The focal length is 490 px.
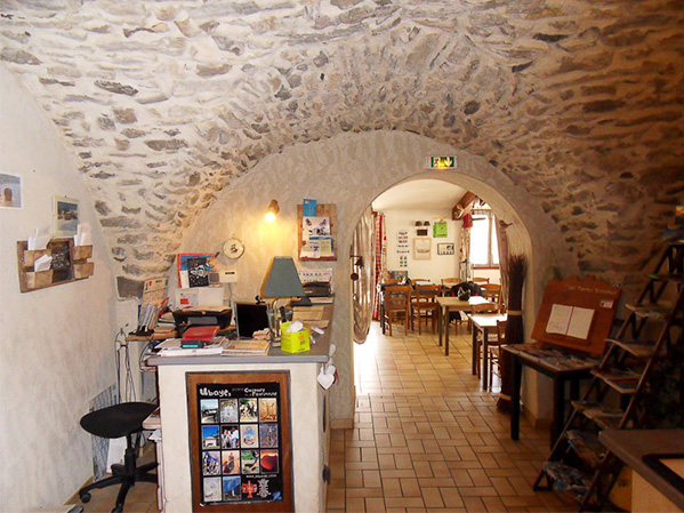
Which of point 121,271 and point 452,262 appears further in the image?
point 452,262

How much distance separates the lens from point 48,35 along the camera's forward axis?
2.43m

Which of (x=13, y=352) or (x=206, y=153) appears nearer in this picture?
(x=13, y=352)

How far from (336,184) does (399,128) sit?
2.53ft

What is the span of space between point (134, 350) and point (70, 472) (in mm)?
1074

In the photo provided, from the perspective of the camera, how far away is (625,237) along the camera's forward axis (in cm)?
377

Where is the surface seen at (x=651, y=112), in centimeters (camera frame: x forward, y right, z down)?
(298, 189, -88)

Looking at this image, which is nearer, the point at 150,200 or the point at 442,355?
the point at 150,200

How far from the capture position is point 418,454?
13.3 ft

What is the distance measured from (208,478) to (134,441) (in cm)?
171

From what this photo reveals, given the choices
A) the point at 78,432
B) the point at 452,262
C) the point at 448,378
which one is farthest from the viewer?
the point at 452,262

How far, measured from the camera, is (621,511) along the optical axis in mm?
3103

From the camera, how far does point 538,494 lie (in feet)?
11.3

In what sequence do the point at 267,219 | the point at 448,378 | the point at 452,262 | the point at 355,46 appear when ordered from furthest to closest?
the point at 452,262 > the point at 448,378 > the point at 267,219 > the point at 355,46

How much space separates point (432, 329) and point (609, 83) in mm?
6044

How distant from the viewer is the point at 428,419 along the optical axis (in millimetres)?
4722

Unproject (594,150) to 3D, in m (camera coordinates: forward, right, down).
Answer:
(3.38, 1.75, -0.74)

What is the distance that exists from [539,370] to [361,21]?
115 inches

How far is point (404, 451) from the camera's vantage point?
4.10 m

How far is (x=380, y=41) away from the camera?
271cm

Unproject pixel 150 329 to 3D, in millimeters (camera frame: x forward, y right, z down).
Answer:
(4064, -1600, 609)

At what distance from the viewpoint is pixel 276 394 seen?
2.69m

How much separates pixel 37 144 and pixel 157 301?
5.62 ft
